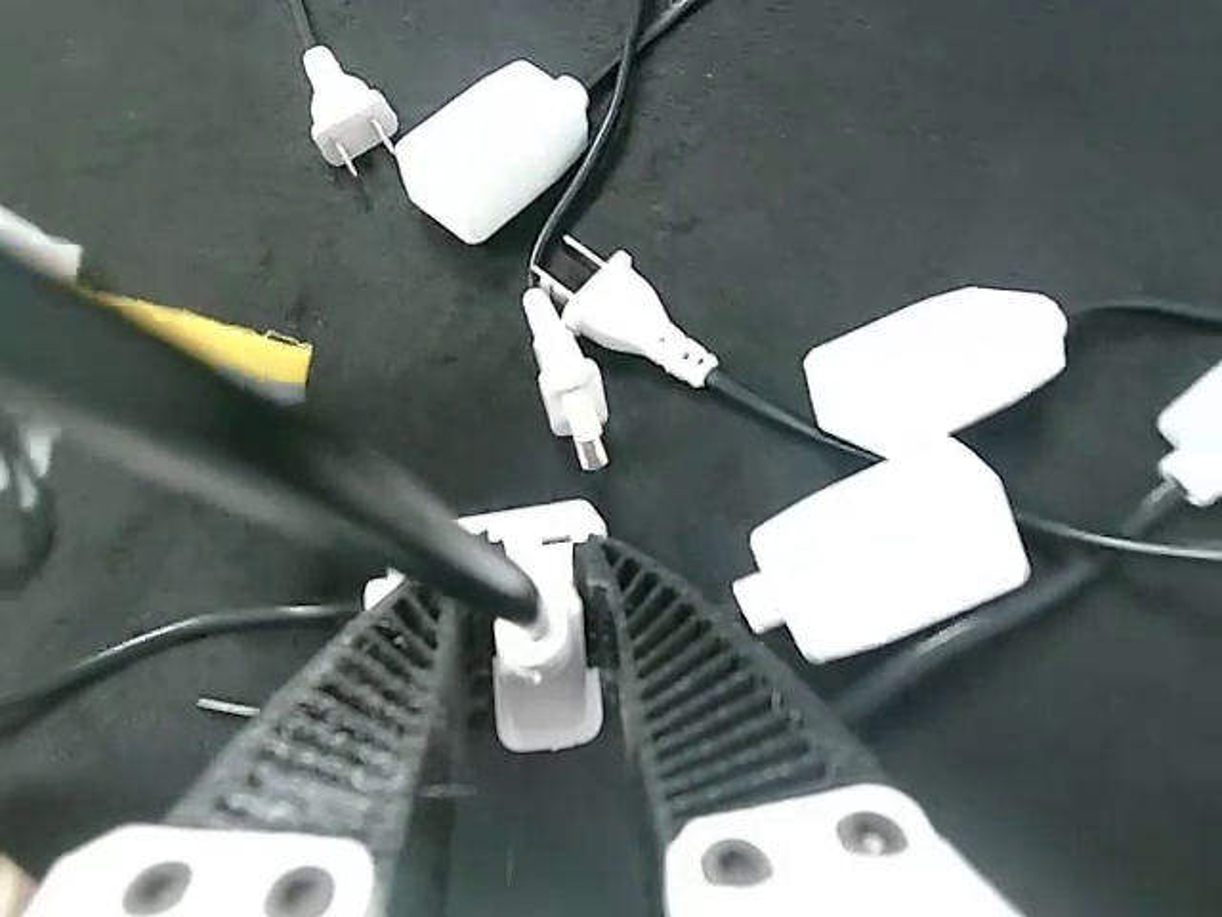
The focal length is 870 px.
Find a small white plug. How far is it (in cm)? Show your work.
Pixel: (354, 119)
Edge pixels: (311, 125), (369, 88)
Apparent size = √((369 − 311)² + (125 − 88)²) = 69 px
Actual size ≈ 2.0 cm
Depth = focal length × actual size ÷ apparent size = 870 × 2.0 ÷ 69 = 25.2 cm
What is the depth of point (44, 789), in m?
0.205
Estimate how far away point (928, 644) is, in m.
0.180
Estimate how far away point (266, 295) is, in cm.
24.7
